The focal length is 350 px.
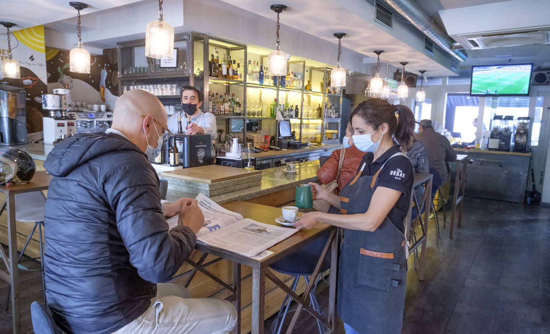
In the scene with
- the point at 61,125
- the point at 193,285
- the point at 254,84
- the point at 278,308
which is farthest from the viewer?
the point at 254,84

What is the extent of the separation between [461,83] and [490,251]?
6.12 m

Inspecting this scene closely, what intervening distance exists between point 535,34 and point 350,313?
5.12 metres

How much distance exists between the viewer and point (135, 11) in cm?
478

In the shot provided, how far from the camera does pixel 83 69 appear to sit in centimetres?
399

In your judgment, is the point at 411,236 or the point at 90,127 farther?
the point at 90,127

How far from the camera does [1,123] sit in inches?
196

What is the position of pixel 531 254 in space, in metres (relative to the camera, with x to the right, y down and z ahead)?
(3.19, 1.09, 4.36)

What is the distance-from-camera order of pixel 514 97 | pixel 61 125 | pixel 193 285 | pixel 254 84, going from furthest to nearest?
pixel 514 97, pixel 254 84, pixel 61 125, pixel 193 285

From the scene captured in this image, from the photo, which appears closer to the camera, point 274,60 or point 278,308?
point 278,308

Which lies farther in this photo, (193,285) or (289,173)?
(289,173)

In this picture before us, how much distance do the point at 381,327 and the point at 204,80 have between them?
3.98 meters

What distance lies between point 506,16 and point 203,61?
4.04 meters

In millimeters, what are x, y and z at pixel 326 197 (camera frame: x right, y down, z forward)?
(322, 192, 2199)

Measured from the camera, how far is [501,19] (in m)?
4.62

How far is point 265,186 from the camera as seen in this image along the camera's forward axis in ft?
8.89

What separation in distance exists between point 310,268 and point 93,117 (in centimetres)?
500

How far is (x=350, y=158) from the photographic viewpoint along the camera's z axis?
295 cm

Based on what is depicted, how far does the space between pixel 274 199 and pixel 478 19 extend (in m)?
4.11

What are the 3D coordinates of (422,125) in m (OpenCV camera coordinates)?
(2.20, -0.62, 5.25)

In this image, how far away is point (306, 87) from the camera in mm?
7273

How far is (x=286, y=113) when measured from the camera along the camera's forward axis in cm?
697

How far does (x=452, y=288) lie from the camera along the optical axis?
3.43 m
